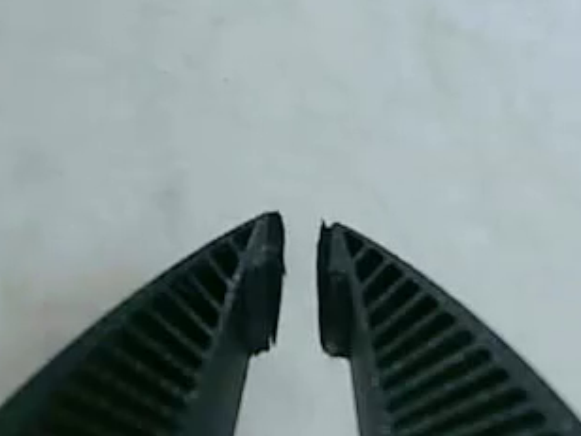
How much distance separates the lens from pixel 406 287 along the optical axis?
12.0 cm

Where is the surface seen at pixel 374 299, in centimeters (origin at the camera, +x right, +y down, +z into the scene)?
(1.2, 1.2, 12.2)

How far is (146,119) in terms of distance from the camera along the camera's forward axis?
0.661 ft

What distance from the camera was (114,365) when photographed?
10.6 centimetres

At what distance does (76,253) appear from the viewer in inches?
7.43

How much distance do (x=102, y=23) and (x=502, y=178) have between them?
105mm

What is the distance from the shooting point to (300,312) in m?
0.184

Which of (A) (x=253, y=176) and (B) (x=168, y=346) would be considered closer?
(B) (x=168, y=346)

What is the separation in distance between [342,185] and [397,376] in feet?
0.313

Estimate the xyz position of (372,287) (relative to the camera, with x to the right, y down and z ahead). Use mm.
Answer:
(12, 10, 123)

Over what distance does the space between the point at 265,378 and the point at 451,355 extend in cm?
7.7

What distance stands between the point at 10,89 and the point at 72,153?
0.93 inches

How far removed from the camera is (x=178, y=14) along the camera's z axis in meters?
0.213

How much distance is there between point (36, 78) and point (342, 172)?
3.02 inches

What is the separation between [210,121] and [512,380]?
4.67 inches

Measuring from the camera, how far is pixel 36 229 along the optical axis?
19.1 cm

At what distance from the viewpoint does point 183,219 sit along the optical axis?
7.56 inches

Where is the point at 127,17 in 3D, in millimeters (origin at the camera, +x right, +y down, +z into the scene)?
(-41, -50, 213)

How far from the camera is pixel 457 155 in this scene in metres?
0.199

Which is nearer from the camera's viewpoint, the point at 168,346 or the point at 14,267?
the point at 168,346

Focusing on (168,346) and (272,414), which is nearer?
(168,346)
